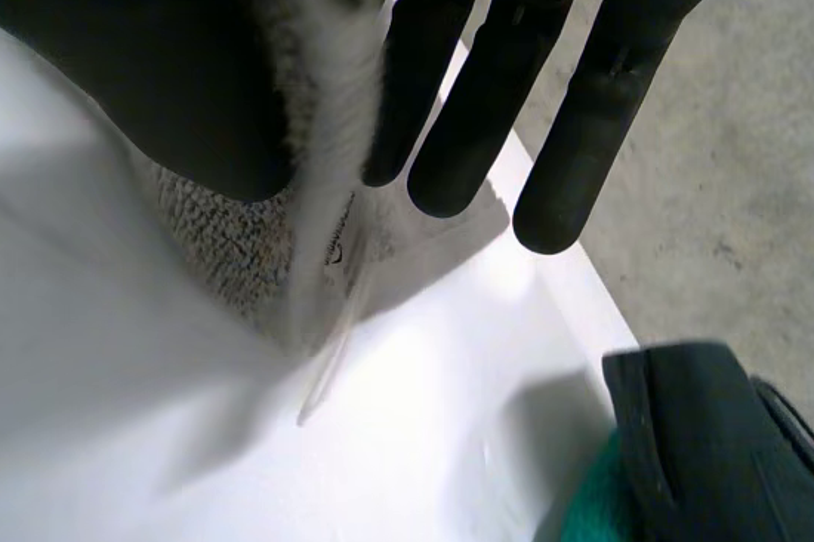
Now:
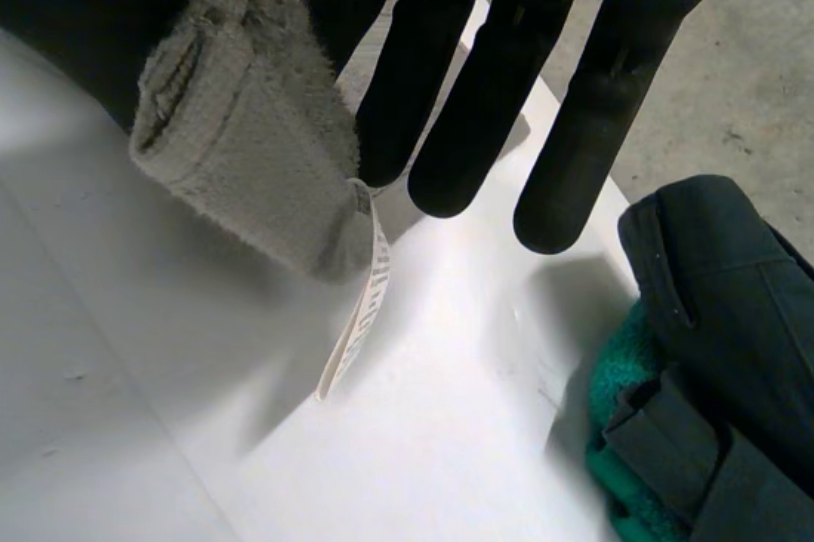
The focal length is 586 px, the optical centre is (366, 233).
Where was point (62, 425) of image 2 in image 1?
out of view
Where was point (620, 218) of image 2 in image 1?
[605, 358]
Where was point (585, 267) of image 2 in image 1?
[564, 388]
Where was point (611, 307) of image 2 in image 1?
[589, 432]
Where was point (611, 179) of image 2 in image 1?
[598, 277]
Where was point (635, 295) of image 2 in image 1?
[613, 419]
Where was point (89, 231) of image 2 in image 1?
out of view
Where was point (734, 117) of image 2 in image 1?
[726, 229]
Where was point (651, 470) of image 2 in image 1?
out of view
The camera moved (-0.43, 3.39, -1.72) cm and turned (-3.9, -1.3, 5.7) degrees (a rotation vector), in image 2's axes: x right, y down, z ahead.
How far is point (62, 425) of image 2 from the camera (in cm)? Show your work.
Match in image 1: out of view, so can't triangulate
Depth ~ 11.7 cm
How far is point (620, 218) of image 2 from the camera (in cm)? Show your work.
Match in image 1: (605, 358)
Lens distortion: small
Corrected for the turn = (605, 358) rotated by (3.9, 1.3, -5.7) degrees = (627, 293)
Shift in y = 293 - 218 = 75 px
Pixels from centre = 293 - 233 = 60 px
Depth = (focal length * move down - pixels from centre * move ahead) / shift = (586 * 3.39 - 60 * (-1.72)) / 75 = (1986.54 - (-103.2)) / 75 = 2089.74 / 75 = 27.9 cm
